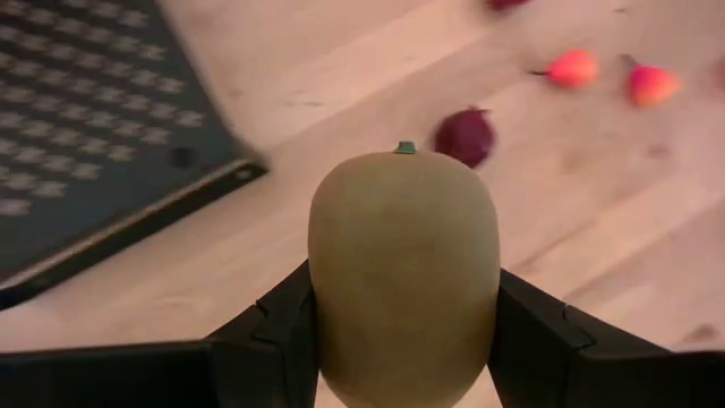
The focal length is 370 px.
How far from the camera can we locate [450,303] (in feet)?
0.261

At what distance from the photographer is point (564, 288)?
32.5cm

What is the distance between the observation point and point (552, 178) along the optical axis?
32.4 cm

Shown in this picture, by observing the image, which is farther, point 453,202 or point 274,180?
point 274,180

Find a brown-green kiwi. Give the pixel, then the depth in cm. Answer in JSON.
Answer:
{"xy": [403, 272], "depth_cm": 7.9}

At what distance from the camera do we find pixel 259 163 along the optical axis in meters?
0.284

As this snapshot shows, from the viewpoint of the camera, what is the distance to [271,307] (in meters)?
0.074

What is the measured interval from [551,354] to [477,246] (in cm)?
2.5

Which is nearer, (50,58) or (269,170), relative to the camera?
(50,58)

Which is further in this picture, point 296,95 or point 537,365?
point 296,95

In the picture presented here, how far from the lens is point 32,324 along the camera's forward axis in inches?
10.80

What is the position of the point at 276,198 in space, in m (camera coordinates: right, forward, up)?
(-0.071, 0.295, 0.007)

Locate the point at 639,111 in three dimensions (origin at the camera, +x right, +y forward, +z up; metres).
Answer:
(0.251, 0.333, 0.088)

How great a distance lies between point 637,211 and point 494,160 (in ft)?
0.478

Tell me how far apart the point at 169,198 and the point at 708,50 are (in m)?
0.467

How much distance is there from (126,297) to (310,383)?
27.1cm

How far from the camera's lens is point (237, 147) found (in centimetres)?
16.1

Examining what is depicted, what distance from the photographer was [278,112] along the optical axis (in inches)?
11.62
